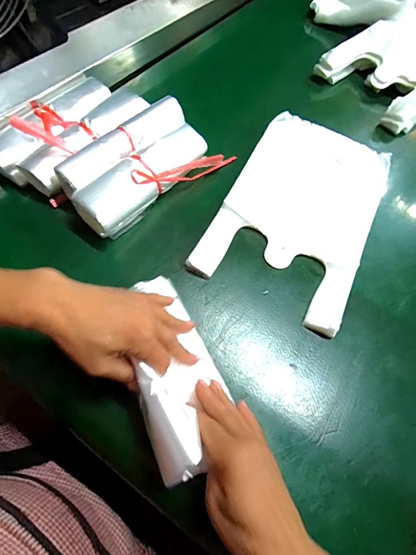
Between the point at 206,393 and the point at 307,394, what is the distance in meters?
0.12

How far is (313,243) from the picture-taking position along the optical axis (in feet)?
1.47

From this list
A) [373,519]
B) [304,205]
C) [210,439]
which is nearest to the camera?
[210,439]

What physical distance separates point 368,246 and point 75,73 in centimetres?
49.7

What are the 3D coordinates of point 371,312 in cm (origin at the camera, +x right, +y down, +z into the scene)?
(20.4, 4.4, 41.4)

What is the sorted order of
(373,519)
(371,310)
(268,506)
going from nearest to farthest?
(268,506) < (373,519) < (371,310)

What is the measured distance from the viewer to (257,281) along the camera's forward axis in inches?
16.64

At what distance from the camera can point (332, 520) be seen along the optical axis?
1.016 ft

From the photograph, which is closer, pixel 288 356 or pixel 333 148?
pixel 288 356

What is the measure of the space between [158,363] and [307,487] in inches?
7.36

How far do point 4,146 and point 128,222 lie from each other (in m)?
0.20

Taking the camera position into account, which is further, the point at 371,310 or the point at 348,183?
the point at 348,183

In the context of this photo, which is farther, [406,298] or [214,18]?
[214,18]

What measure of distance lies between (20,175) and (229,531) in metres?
0.46

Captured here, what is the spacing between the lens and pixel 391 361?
388 mm

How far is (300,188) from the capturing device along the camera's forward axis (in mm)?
484

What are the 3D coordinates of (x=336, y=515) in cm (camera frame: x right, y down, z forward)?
(12.0, 22.4, 31.2)

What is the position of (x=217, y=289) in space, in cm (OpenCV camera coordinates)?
(1.2, 1.5, 41.2)

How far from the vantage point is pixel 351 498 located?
1.046ft

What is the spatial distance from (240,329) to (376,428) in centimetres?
17.5

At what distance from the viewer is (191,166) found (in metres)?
0.46

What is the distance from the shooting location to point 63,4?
0.51 m

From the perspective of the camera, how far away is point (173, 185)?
1.563ft
